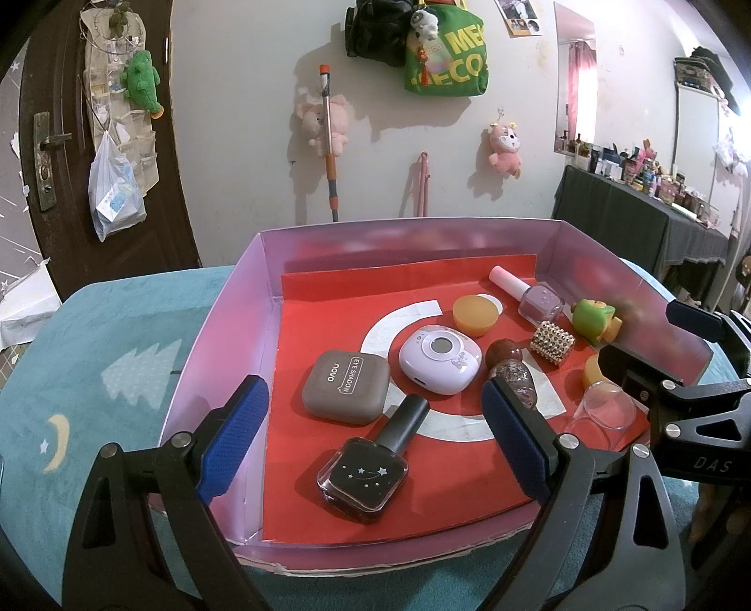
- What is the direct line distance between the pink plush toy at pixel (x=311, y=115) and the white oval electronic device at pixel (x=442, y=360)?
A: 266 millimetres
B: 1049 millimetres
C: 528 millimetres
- B
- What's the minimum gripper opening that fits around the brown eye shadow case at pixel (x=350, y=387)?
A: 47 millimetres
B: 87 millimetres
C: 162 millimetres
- A
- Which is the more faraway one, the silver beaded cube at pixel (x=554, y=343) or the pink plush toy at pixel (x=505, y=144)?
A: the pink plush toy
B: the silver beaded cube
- A
